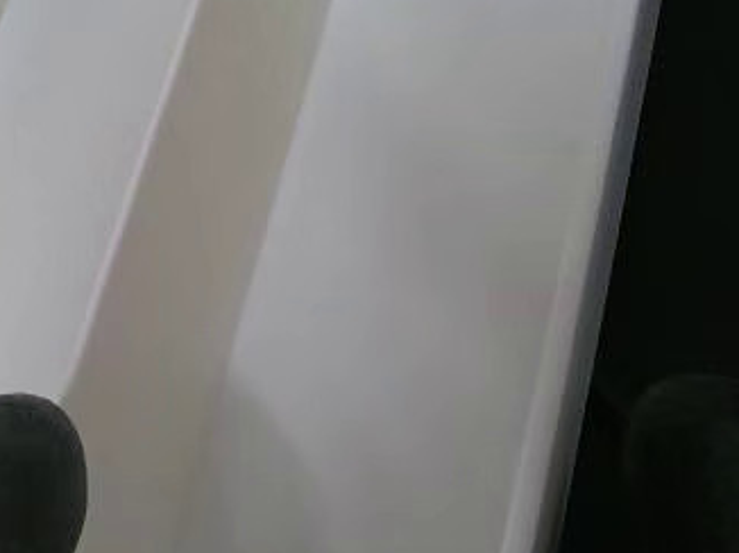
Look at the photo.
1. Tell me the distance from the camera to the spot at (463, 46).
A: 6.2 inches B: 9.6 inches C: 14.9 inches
A
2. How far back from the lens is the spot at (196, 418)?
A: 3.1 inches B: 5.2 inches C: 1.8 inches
B
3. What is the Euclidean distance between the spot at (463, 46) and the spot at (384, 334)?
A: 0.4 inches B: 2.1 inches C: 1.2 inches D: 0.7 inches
B
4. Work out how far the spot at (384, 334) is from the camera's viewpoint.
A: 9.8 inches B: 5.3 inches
B
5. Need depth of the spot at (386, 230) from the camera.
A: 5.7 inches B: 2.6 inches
A
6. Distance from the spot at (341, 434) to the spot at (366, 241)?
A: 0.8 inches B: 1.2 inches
B
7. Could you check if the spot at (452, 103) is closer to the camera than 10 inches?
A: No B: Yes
B
